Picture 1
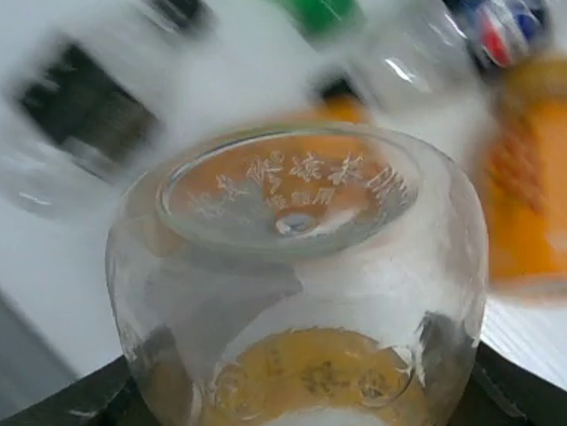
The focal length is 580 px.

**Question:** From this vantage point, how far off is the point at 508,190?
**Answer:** 0.258m

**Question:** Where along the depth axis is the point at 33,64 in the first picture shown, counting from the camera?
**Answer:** 0.334m

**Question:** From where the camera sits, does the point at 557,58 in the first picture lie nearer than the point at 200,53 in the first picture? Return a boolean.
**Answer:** true

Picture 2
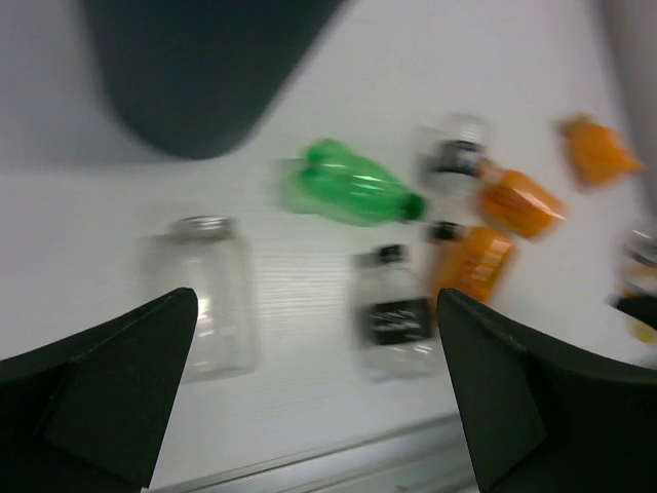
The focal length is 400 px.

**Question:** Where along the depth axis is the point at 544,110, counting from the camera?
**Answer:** 0.626m

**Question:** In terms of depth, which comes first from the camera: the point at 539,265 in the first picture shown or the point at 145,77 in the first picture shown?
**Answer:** the point at 539,265 in the first picture shown

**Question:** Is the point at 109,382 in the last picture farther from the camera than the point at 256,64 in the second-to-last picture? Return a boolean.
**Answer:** false

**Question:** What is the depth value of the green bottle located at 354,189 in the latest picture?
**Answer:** 0.396m

